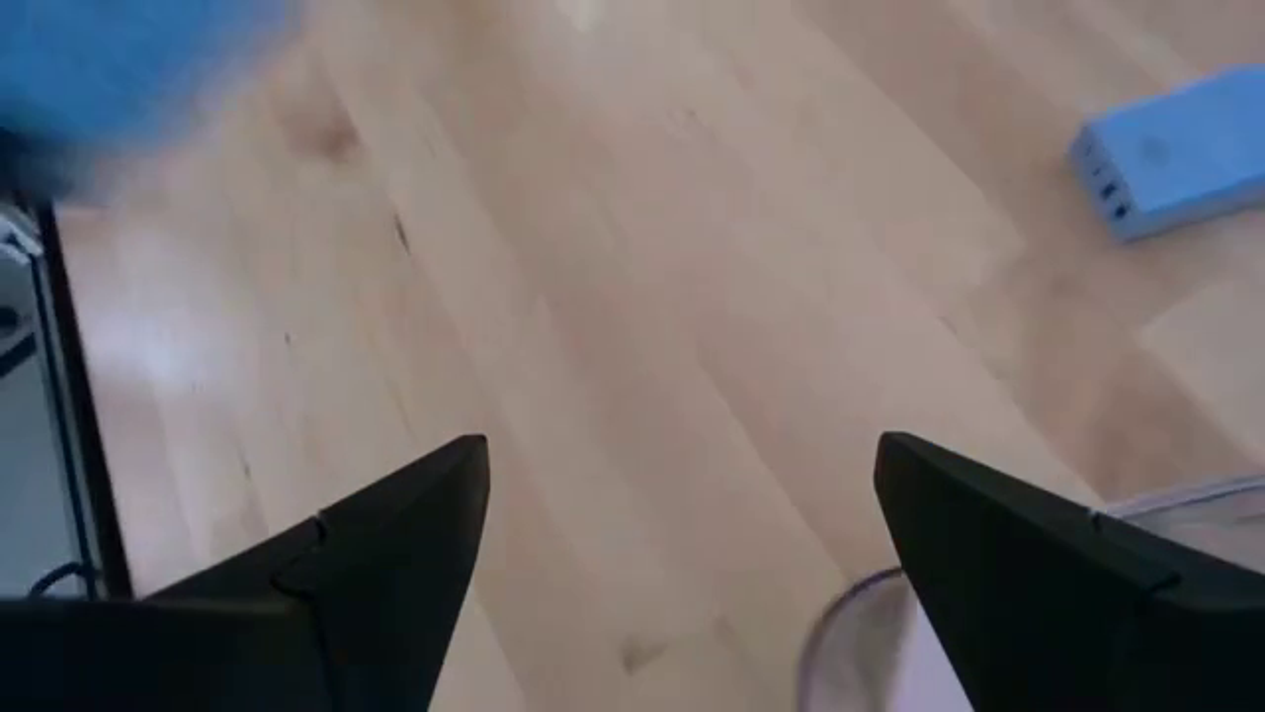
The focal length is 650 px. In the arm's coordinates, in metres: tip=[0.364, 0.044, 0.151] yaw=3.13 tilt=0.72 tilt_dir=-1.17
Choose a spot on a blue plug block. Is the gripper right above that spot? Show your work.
Blue plug block: at (1167, 157)
Going straight down, the gripper lands at: (789, 508)
Offset right in the picture: about 0.143 m
Offset up in the picture: about 0.119 m
Picture right, in the arm's axes = (cos(yaw), sin(yaw)) = (cos(3.13), sin(3.13)) = (-1.000, 0.012)
Picture up, in the arm's axes = (-sin(yaw), cos(yaw)) = (-0.012, -1.000)
Move = offset right * picture right + offset up * picture up = 0.143 * (-1.000, 0.012) + 0.119 * (-0.012, -1.000) = (-0.144, -0.117) m
Target = tip + move = (0.364, 0.044) + (-0.144, -0.117) = (0.220, -0.073) m
Distance to move = sqrt((-0.144)^2 + (-0.117)^2) = 0.186 m
Lined up (within 0.02 m)? 0.186 >= 0.02, so no
